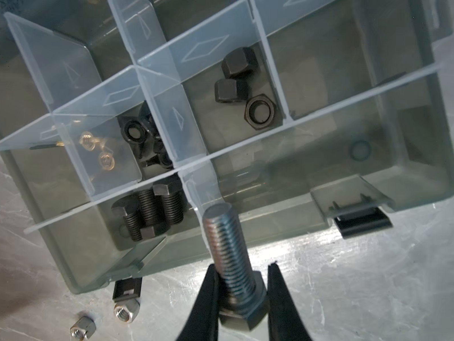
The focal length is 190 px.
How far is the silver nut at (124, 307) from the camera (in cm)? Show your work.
True size ≈ 2.6 cm
Opposite edges: (116, 303), (137, 314)
Size in the image = √((137 − 116)² + (314 − 303)²) = 24 px
Distance from the camera = focal length × true size ÷ size in the image = 190 × 2.6 ÷ 24 = 20.6 cm
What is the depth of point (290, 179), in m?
0.17
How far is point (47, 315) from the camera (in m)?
0.26
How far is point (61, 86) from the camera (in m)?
0.14
